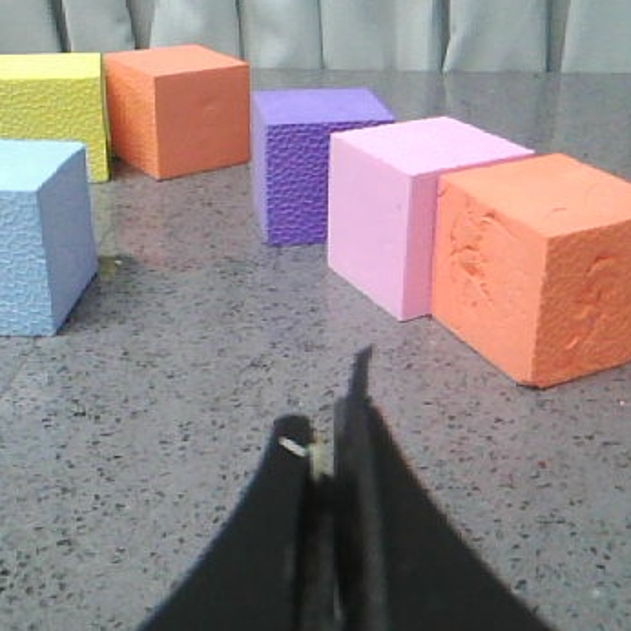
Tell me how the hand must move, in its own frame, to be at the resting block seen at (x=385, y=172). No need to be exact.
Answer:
It's 2 centimetres to the right, 3 centimetres down and 23 centimetres forward in the gripper's frame.
